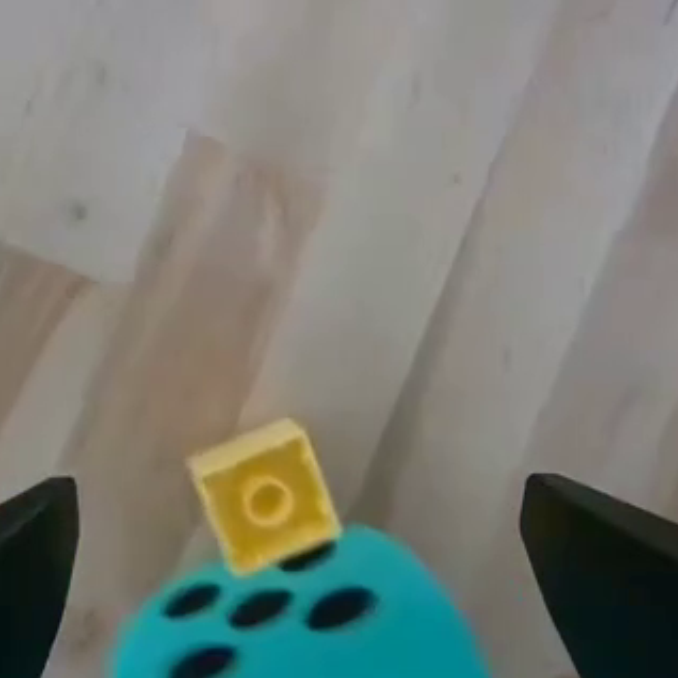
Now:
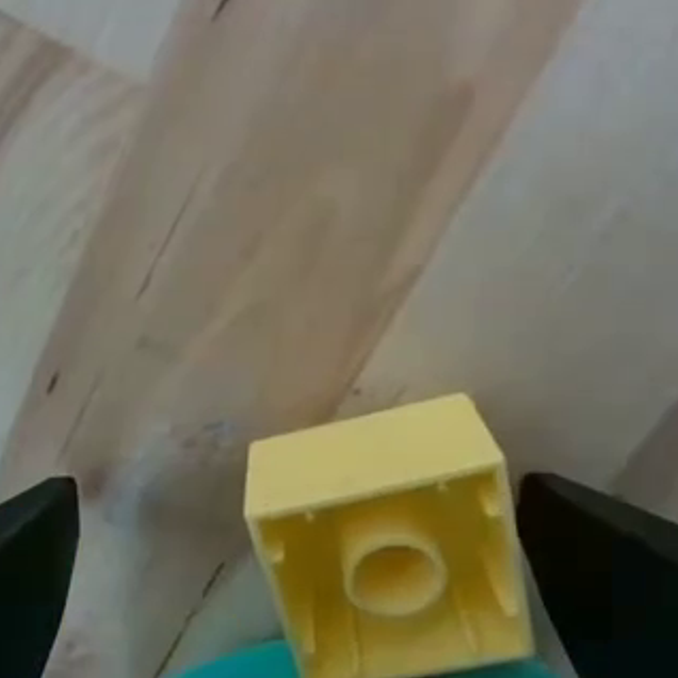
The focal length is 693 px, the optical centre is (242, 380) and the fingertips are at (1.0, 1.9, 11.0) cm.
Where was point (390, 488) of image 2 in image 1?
[260, 452]
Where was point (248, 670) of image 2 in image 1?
[209, 571]
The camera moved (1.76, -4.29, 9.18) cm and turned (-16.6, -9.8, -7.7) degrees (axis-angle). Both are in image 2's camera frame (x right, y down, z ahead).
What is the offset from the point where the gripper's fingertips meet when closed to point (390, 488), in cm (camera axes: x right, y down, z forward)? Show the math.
In image 1: (260, 452)
Lens distortion: small
Corrected for the turn = (260, 452) rotated by (16.6, 9.8, 7.7) degrees = (385, 259)
Parallax in y = 259 - 488 = -229 px
Pixels from centre = 259 - 380 = -121 px
Depth = (focal length × move down - pixels from centre × move ahead) / parallax = (693 × (-4.29) - (-121) × 9.18) / (-229) = (-2972.97 - (-1110.78)) / (-229) = -1862.19 / (-229) = 8.1 cm
Right of the camera = (x - centre x) × depth / focal length = (390 - 242) × 8.1 / 693 = 1.7 cm
Down from the camera = (y - centre y) × depth / focal length = (488 - 380) × 8.1 / 693 = 1.3 cm
Offset = (right, down, depth) - fingertips = (1.7, 1.3, 8.1) - (1.0, 1.9, 11.0) = (0.7, -0.6, -2.9) cm
Would the fingertips close on that exact spot? maybe
